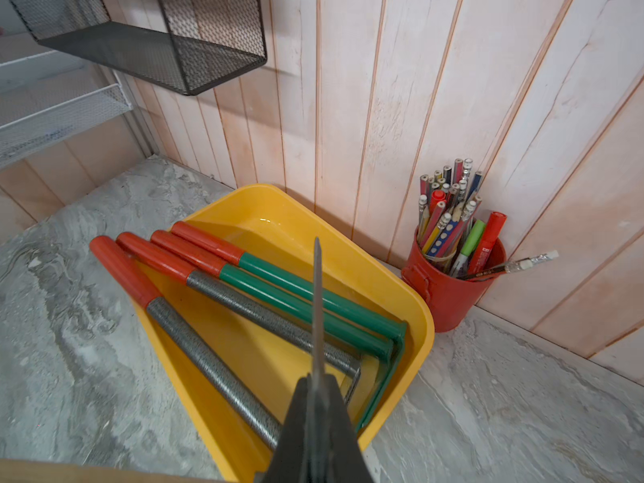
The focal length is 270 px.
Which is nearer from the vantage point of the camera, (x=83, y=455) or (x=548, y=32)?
(x=548, y=32)

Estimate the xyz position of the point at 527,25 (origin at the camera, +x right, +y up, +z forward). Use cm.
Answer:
(16.8, 16.4, 22.0)

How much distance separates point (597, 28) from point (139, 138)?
0.780 meters

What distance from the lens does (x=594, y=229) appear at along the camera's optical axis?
271mm

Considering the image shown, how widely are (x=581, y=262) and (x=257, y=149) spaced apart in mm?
481

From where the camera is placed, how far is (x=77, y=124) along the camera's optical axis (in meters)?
0.469

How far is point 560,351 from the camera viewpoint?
352 mm

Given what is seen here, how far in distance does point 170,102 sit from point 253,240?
1.126ft

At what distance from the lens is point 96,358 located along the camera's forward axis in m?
0.356

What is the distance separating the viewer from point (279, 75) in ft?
1.252

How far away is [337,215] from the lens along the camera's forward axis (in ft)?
1.569

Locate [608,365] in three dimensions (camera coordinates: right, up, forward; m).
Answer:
(0.349, -0.141, 0.335)

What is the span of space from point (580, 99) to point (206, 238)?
41.7 cm

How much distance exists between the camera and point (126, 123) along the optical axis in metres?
0.604

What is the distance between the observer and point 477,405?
12.31 inches

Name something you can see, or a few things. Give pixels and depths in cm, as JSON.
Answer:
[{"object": "red pencil pot", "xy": [444, 301], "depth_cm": 31.3}]

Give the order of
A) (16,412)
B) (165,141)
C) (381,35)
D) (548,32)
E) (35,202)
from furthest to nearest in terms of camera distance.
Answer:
(165,141) > (35,202) > (16,412) > (381,35) > (548,32)

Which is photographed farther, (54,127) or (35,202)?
(35,202)
